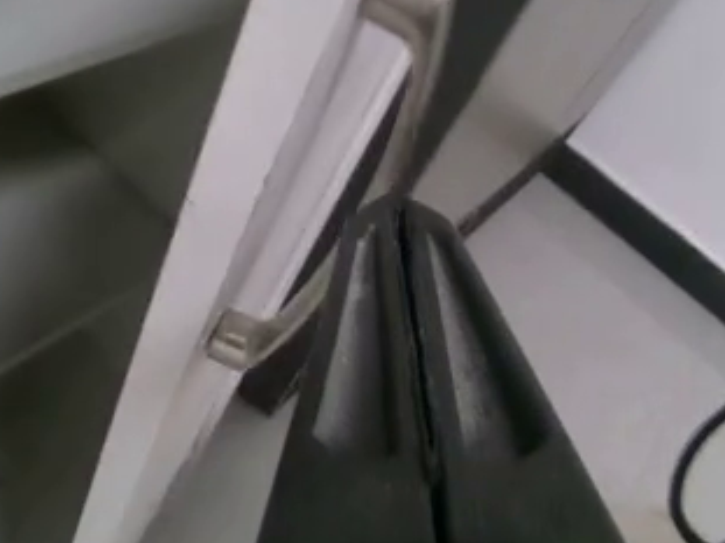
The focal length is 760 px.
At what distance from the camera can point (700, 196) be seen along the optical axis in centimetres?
107.7

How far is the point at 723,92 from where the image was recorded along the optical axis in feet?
3.251

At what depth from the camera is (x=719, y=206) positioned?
1.067m

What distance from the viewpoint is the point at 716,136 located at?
1024 mm
